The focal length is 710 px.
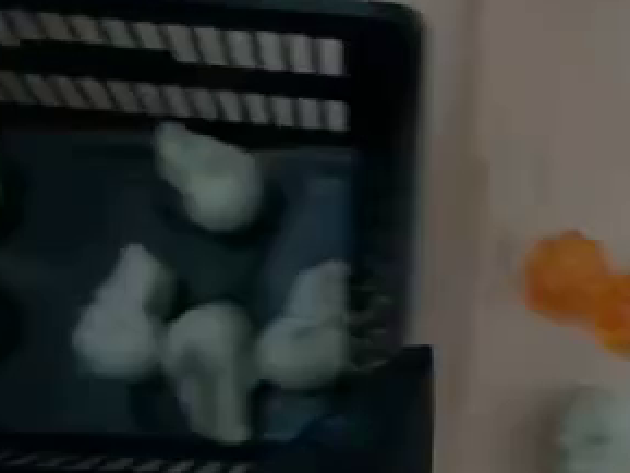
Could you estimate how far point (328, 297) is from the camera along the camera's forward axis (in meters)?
0.18

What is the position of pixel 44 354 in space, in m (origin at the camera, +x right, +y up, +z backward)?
(-0.067, -0.030, -0.197)

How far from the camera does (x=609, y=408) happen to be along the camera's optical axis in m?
0.18

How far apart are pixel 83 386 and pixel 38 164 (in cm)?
6.2

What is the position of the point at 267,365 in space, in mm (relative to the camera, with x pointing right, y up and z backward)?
(-11, -31, -174)

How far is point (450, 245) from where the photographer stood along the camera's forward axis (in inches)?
7.74

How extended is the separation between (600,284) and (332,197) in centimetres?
7.7

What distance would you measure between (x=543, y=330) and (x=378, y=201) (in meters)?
0.06

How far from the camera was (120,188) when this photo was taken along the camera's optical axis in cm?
20.7

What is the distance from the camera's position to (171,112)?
201mm

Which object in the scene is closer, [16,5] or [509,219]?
[16,5]

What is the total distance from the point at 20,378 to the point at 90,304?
2.4cm

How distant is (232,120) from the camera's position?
7.87 inches

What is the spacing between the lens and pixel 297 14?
160mm

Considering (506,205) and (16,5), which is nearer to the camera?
(16,5)

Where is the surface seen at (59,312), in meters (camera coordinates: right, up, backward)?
(-0.064, -0.020, -0.200)

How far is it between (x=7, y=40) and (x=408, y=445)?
0.15 metres

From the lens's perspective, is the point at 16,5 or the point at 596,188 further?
the point at 596,188

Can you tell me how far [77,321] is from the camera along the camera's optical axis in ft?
0.65

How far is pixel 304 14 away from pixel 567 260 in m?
0.09

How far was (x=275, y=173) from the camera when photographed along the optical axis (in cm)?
20.4
